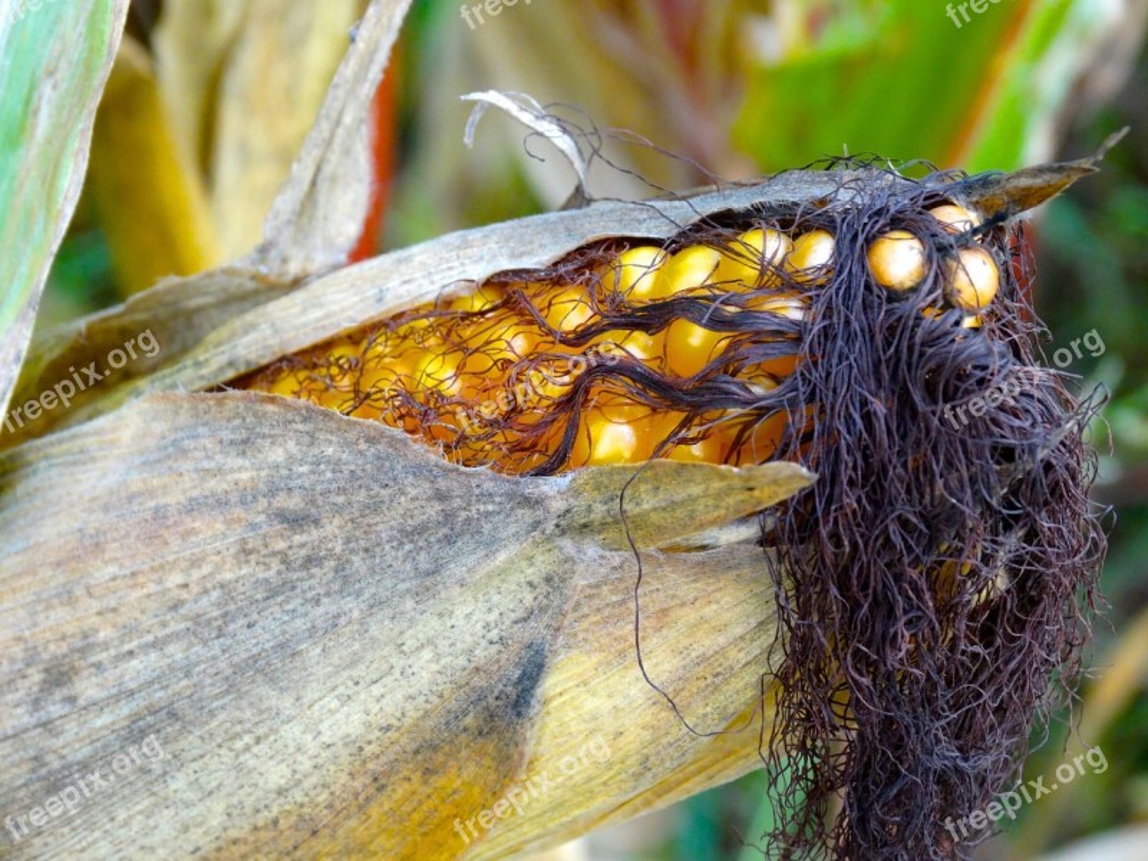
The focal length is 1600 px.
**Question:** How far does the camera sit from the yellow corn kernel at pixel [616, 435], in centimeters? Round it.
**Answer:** Approx. 19 centimeters.

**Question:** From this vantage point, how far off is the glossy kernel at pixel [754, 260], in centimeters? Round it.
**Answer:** Approx. 19 centimeters.

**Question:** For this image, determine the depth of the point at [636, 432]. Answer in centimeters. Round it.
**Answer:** Approx. 19 centimeters.

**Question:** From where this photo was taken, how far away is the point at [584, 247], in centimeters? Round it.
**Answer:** Approx. 20 centimeters.

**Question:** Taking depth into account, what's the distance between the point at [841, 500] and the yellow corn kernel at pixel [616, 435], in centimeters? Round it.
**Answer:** Approx. 3 centimeters.

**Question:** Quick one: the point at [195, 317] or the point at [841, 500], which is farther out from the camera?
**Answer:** The point at [195, 317].

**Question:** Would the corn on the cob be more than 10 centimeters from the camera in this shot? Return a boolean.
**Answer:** True

